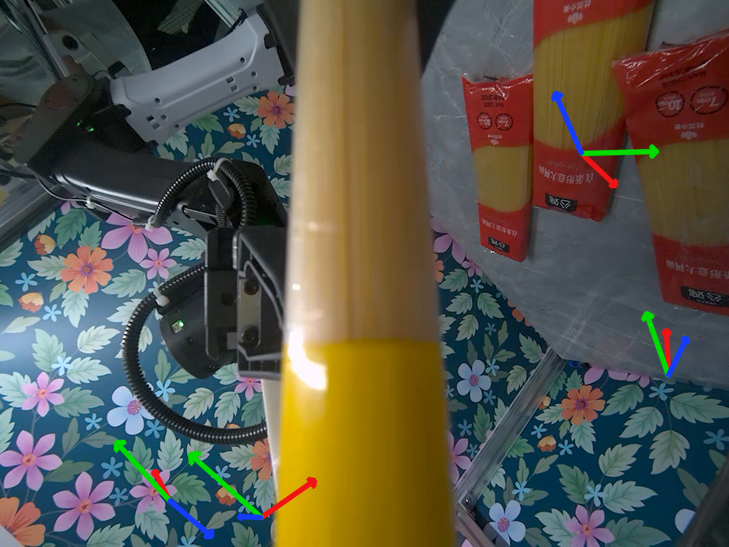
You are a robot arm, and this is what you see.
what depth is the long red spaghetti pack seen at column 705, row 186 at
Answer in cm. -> approximately 27.7 cm
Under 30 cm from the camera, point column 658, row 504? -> no
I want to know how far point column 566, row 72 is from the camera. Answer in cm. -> approximately 29.1 cm
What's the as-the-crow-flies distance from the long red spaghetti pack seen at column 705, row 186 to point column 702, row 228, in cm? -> approximately 4.7 cm
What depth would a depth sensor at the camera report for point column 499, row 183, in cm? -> approximately 44.7 cm
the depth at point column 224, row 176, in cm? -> approximately 24.0 cm
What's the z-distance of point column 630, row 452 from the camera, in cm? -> approximately 51.5 cm
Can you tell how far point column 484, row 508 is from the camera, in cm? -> approximately 63.9 cm
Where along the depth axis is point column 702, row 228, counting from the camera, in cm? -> approximately 30.2 cm
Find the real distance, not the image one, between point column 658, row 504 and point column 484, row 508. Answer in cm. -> approximately 29.6 cm
